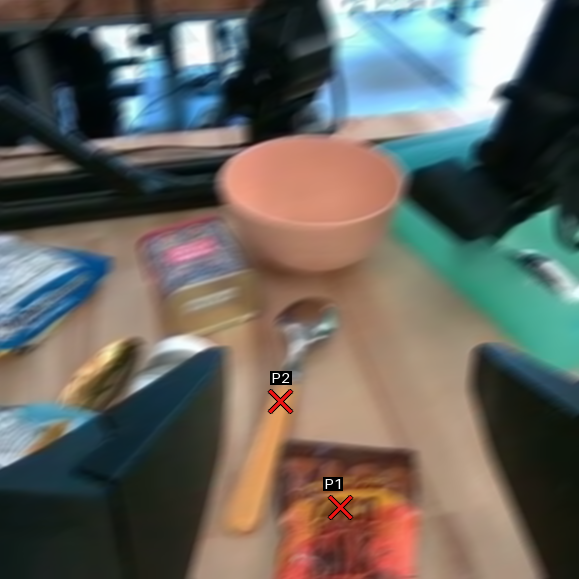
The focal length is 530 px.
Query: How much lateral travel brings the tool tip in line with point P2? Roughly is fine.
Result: Left 32 millimetres.
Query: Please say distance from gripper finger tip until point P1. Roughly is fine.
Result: 195 millimetres.
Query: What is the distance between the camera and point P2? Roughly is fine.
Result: 332 millimetres.
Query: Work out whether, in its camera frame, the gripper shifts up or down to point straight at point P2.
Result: Down.
